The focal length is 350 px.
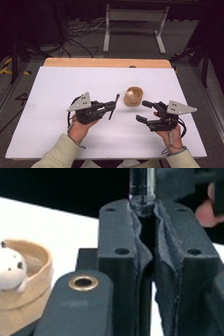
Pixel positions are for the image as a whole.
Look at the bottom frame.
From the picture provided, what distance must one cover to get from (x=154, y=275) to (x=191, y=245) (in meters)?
0.018

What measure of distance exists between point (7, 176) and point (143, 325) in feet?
3.882

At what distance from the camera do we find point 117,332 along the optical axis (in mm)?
90

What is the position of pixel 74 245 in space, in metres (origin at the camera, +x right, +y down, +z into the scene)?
(-0.051, -0.009, 0.477)

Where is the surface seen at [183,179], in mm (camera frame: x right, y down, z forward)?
(46, -47, 223)

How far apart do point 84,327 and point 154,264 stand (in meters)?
0.042

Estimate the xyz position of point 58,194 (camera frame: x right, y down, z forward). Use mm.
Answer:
(-169, -183, 1100)

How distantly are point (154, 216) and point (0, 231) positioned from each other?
42.8 cm

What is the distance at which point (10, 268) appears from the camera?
0.230 m

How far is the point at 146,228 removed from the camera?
0.108 m

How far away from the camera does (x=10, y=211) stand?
56.6cm

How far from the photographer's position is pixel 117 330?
0.295 ft

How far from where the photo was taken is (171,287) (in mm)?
87

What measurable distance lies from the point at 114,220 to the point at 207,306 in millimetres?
37

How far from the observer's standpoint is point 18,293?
0.809 feet

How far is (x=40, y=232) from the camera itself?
50.6cm

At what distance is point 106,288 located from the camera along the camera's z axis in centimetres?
7.5
